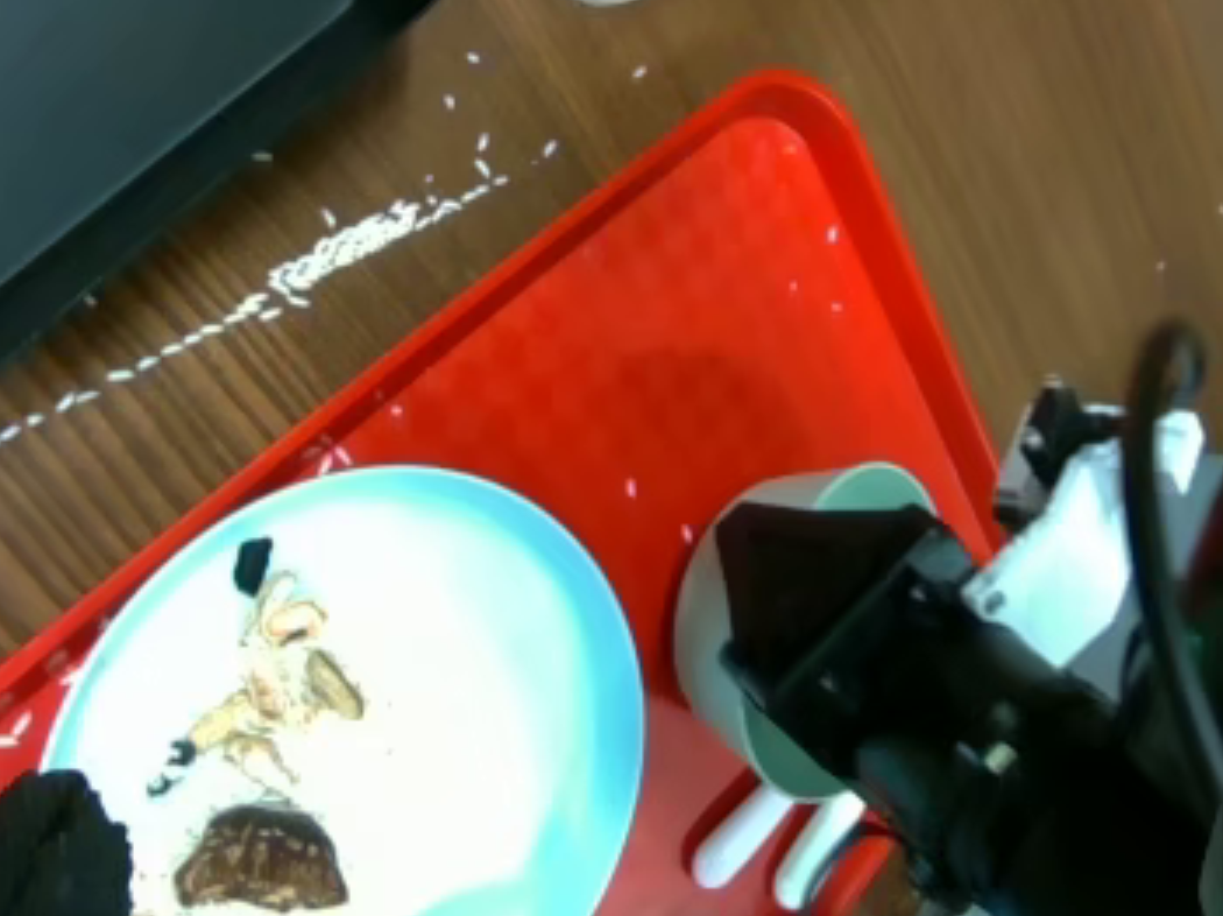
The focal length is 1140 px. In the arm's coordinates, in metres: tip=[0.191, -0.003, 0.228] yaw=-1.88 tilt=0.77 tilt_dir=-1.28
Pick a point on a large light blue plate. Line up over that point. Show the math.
Large light blue plate: pixel (480, 638)
Going straight down, the gripper lands at: (59, 517)
Offset right in the picture ≈ 0.115 m
Offset up in the picture ≈ -0.045 m
Picture right, in the arm's axes = (cos(yaw), sin(yaw)) = (cos(-1.88), sin(-1.88)) = (-0.304, -0.953)
Picture up, in the arm's axes = (-sin(yaw), cos(yaw)) = (0.953, -0.304)
Move = offset right × picture right + offset up × picture up = 0.115 × (-0.304, -0.953) + (-0.045) × (0.953, -0.304) = (-0.078, -0.096) m
Target = tip + move = (0.191, -0.003) + (-0.078, -0.096) = (0.113, -0.099) m
Distance to move = √((-0.078)² + (-0.096)²) = 0.124 m
Already lined up (within 0.02 m)? 0.124 ≥ 0.02, so no
